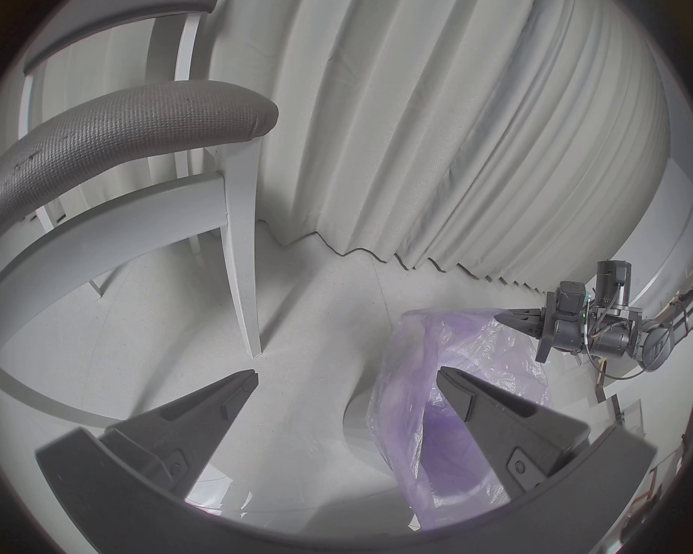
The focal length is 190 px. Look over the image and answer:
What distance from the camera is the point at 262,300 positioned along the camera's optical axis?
48.7 cm

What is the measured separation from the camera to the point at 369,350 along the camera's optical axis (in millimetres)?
501

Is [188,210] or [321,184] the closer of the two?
[188,210]

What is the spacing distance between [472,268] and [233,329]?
3.464ft

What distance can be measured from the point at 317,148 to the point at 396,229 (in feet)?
1.18

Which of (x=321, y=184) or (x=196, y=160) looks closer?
(x=196, y=160)

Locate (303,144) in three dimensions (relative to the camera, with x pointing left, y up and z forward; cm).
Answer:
(9.7, 30.6, 38.9)

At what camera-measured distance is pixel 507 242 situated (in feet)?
2.46

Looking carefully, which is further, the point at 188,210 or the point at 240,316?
the point at 240,316

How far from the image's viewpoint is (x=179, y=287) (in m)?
0.41

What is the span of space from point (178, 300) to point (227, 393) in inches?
19.59

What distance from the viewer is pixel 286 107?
1.203 ft

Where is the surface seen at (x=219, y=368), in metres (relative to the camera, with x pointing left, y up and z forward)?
(0.270, -0.196, 0.345)

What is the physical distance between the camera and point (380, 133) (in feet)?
1.34

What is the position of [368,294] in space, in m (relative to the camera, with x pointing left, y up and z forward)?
(-0.071, -0.056, 0.629)

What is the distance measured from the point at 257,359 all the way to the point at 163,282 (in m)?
0.34

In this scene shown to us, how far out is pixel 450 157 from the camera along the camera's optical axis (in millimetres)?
444

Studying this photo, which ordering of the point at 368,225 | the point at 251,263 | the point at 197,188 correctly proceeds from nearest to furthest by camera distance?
the point at 197,188 → the point at 251,263 → the point at 368,225

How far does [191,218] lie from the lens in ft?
0.36

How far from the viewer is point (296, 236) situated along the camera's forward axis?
2.077ft

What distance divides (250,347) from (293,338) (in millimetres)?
129

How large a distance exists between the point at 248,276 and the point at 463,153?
0.64 m

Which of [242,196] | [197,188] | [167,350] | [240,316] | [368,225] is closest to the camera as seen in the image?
[197,188]
